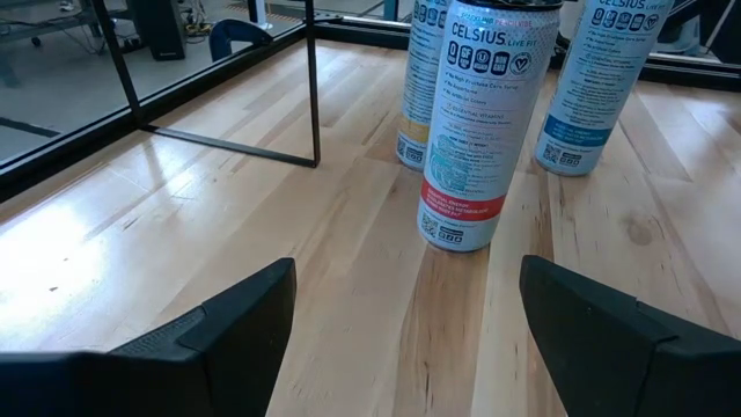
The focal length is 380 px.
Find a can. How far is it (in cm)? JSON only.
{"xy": [500, 33], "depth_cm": 17.2}
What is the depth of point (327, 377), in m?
0.192
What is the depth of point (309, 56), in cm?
28.4
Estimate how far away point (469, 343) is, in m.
0.210
